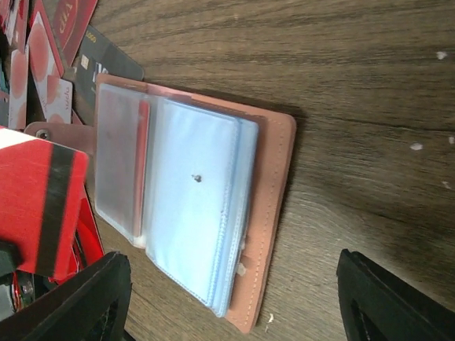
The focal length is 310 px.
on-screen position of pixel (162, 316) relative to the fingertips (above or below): Below.
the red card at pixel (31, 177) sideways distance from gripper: 0.099 m left.
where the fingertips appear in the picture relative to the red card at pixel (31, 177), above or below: Below.
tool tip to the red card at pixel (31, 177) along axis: 0.058 m.
